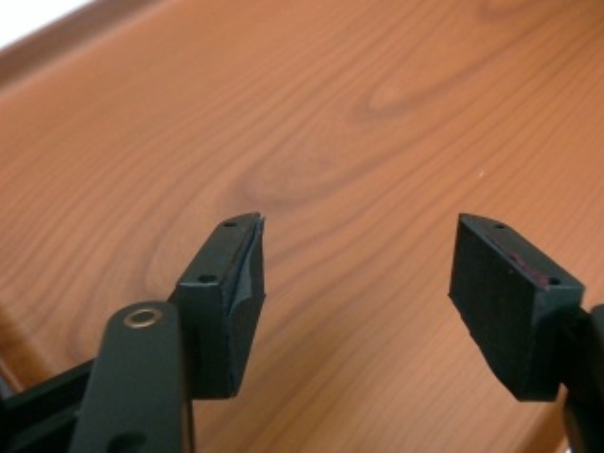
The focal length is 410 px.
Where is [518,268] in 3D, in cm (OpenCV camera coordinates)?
(4.0, 0.8, 7.4)

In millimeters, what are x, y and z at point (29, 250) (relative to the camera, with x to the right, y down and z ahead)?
(-104, 9, 159)

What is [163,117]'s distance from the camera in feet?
0.603

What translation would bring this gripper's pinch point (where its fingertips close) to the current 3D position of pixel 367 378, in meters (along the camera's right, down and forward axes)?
(0.010, 0.049, 0.037)

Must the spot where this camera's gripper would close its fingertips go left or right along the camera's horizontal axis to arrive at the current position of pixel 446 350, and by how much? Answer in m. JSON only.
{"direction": "right", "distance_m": 0.041}

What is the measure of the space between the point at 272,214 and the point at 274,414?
0.076 metres

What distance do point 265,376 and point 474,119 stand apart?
0.150m

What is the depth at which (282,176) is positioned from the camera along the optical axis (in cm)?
17.7

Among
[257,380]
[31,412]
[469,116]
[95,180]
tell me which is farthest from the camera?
[469,116]

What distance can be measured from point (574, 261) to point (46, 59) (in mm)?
251

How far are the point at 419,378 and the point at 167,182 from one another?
12.7 cm

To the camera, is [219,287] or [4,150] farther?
[4,150]

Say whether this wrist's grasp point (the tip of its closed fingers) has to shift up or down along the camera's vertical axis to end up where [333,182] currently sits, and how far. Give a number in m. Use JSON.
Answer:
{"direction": "up", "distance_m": 0.027}

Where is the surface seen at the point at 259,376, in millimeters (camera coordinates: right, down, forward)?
(-15, 54, 148)

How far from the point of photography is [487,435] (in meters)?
0.145

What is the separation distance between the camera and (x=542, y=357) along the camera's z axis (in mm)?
71

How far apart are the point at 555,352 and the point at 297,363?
9.7cm

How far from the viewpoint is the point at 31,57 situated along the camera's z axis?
186 millimetres

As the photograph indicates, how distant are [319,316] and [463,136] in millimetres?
108

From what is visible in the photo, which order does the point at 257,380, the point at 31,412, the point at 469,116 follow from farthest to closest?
the point at 469,116 → the point at 257,380 → the point at 31,412

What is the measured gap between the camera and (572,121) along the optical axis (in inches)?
7.74

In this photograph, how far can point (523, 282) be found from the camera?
7.2cm

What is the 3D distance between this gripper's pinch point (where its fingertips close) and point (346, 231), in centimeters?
5.7

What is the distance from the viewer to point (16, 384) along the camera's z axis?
0.443 feet

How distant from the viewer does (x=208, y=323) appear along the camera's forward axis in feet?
0.238

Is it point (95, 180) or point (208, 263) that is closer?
point (208, 263)

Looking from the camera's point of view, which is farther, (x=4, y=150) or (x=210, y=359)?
(x=4, y=150)
